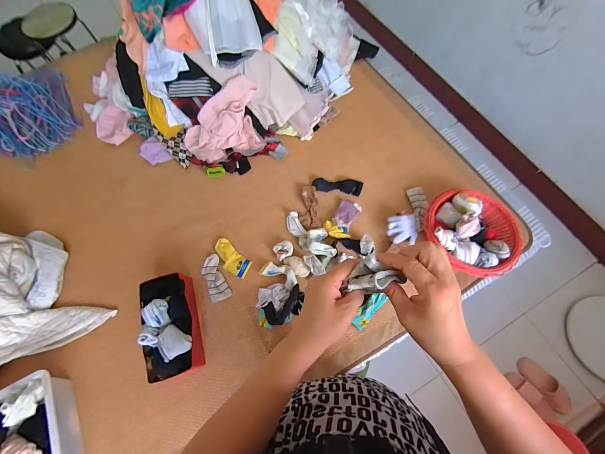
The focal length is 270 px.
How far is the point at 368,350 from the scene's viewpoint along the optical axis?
2.655 feet

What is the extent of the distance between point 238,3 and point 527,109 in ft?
4.425

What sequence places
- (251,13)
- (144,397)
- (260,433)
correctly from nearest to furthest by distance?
(260,433)
(144,397)
(251,13)

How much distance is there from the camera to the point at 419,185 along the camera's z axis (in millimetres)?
1023

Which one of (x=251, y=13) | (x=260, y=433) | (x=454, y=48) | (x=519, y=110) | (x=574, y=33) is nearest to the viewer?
(x=260, y=433)

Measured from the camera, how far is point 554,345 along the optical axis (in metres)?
1.188

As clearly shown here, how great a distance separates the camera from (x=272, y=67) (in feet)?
3.193

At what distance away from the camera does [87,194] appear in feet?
3.434

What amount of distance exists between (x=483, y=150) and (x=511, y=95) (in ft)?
0.994

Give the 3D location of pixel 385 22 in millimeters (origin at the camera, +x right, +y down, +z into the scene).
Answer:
(529, -1294, 1704)

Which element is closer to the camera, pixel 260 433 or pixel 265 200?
pixel 260 433

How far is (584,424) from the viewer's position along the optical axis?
1057 mm

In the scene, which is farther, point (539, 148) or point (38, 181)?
point (539, 148)

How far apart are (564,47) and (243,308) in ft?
5.160

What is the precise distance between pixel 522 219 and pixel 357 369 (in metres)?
0.757

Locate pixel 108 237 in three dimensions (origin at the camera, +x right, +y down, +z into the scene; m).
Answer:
(-0.688, 0.035, 0.953)

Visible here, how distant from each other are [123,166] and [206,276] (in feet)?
1.923

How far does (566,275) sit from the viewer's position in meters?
1.292

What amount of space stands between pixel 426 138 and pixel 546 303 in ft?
3.225

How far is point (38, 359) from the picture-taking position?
0.812m

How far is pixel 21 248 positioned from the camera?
89.1 centimetres

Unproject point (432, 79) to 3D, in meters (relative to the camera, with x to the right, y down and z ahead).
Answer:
(0.789, -0.895, 1.631)

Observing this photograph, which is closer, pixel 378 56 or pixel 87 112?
pixel 87 112
